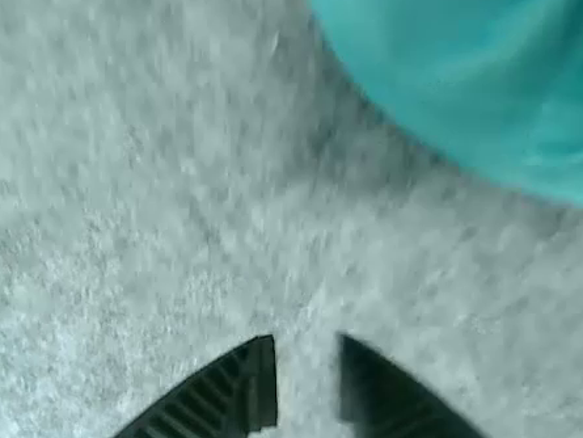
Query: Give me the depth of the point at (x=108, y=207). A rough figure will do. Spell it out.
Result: Seven inches
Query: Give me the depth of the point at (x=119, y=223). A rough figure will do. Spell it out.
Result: Seven inches
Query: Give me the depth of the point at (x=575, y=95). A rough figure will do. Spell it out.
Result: Six inches
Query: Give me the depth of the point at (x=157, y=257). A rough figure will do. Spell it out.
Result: Seven inches
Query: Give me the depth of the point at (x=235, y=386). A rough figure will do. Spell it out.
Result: Four inches
